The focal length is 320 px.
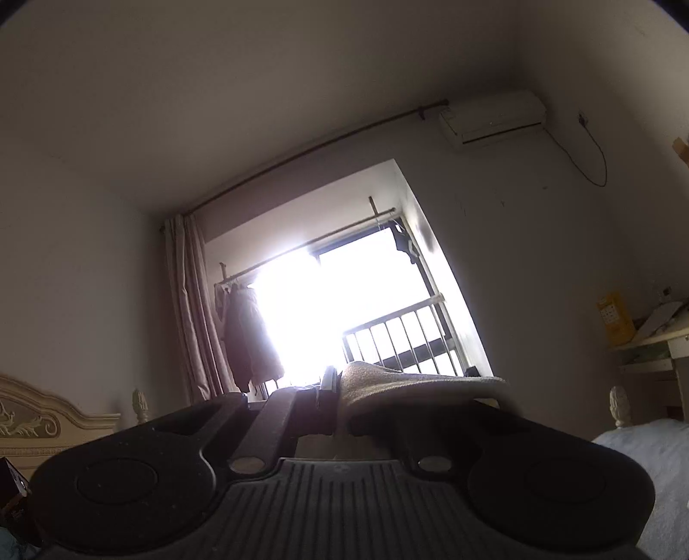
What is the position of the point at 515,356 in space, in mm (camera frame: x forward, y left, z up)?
(1509, -919, -320)

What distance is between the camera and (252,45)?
4.021 ft

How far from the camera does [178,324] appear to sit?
1793 mm

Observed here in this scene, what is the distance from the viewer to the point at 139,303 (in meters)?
1.741

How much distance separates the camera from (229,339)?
7.085 feet

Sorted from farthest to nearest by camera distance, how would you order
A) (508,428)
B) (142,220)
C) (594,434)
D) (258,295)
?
(258,295) > (142,220) > (594,434) > (508,428)

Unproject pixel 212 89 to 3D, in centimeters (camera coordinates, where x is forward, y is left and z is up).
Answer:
(139.2, 71.5, 113.2)

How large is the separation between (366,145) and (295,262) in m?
1.122

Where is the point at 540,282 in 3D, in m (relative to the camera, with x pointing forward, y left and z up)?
(1.547, -1.104, 0.077)

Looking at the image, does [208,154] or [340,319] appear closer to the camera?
[208,154]

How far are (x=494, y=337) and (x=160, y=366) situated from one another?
193.7cm

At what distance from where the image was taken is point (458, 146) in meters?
1.805

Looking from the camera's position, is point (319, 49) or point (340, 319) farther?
point (340, 319)

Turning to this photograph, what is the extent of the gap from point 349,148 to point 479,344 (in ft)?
4.982

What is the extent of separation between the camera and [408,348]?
2.408m

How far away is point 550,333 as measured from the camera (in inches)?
57.67

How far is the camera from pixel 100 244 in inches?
60.74

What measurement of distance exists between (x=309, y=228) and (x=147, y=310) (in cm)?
134.3

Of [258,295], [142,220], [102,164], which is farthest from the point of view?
[258,295]

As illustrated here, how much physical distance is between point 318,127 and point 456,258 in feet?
4.012

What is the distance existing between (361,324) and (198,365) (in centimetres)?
125.8

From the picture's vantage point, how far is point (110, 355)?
54.27 inches

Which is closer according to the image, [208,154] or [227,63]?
[227,63]
